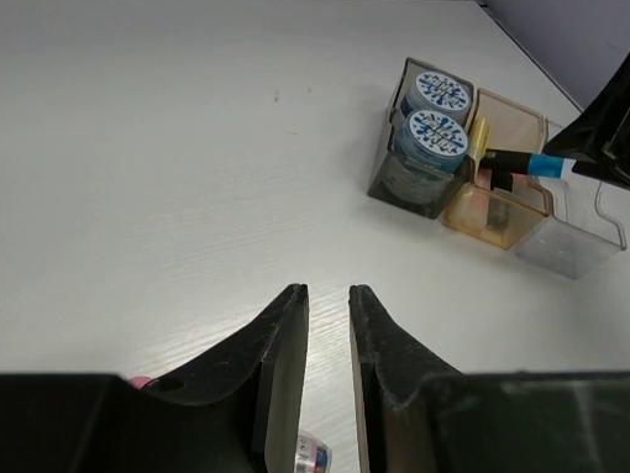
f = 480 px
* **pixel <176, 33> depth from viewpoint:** 0.531 m
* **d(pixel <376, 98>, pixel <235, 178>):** 0.221 m
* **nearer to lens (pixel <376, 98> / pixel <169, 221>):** Pixel <169, 221>
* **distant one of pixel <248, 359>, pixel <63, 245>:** Pixel <63, 245>
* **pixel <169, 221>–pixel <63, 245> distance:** 0.075 m
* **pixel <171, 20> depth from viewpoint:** 0.543 m
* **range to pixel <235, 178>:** 0.432 m
